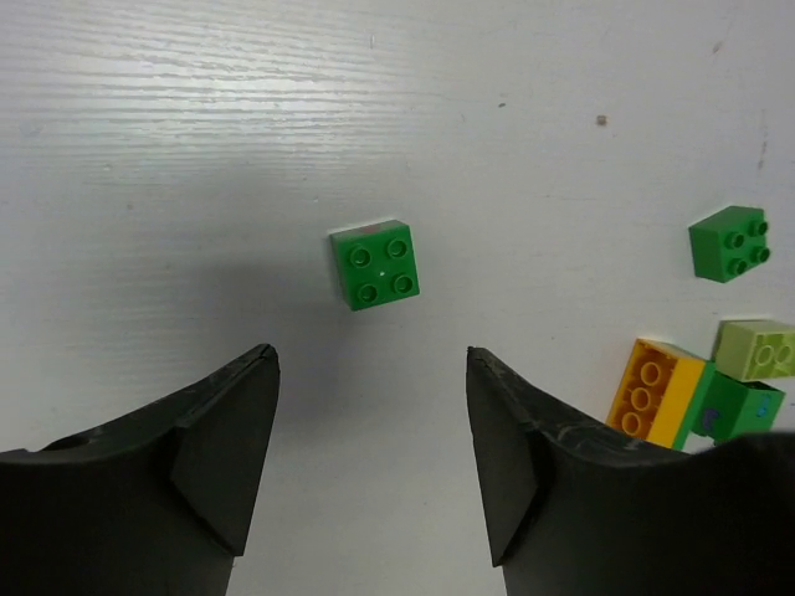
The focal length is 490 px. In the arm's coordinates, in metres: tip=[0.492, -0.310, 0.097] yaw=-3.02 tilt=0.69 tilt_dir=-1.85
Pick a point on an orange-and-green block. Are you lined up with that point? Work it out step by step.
Orange-and-green block: pixel (666, 381)
Where the gripper would land if it went straight down: (323, 295)
Gap right in the image ≈ 0.182 m
Gap up in the image ≈ -0.055 m
Image right, in the arm's axes = (cos(yaw), sin(yaw)) = (cos(-3.02), sin(-3.02)) = (-0.993, -0.121)
Image up, in the arm's axes = (-sin(yaw), cos(yaw)) = (0.121, -0.993)
Move = gap right × image right + gap up × image up = 0.182 × (-0.993, -0.121) + (-0.055) × (0.121, -0.993) = (-0.187, 0.033) m
New position = tip + move = (0.492, -0.310) + (-0.187, 0.033) = (0.305, -0.277) m
Distance to move = √((-0.187)² + 0.033²) = 0.190 m
Lined up (within 0.02 m)? 0.190 ≥ 0.02, so no
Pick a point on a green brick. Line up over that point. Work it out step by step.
Green brick: pixel (374, 255)
Where the gripper would land if it went straight down: (323, 295)
Gap right in the image ≈ 0.019 m
Gap up in the image ≈ 0.021 m
Image right, in the arm's axes = (cos(yaw), sin(yaw)) = (cos(-3.02), sin(-3.02)) = (-0.993, -0.121)
Image up, in the arm's axes = (-sin(yaw), cos(yaw)) = (0.121, -0.993)
Move = gap right × image right + gap up × image up = 0.019 × (-0.993, -0.121) + 0.021 × (0.121, -0.993) = (-0.016, -0.023) m
New position = tip + move = (0.492, -0.310) + (-0.016, -0.023) = (0.476, -0.333) m
Distance to move = √((-0.016)² + (-0.023)²) = 0.028 m
Lined up before the move (within 0.02 m)? 0.028 ≥ 0.02, so no
